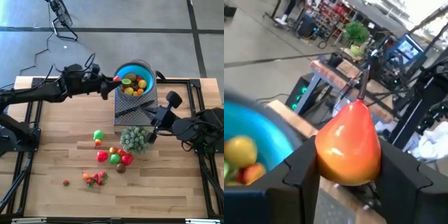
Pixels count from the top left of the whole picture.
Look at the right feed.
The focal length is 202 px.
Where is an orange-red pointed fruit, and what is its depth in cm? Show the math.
Location: (348, 146)
Edges: (336, 114), (358, 185)
Apparent span = √((358 − 336)² + (185 − 114)²) = 74 px
Real span ≈ 3.1 cm
Depth = focal length × real span ÷ apparent span = 202 × 3.1 ÷ 74 = 8.5 cm
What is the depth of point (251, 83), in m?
2.546
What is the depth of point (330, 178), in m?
0.084
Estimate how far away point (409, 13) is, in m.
4.294
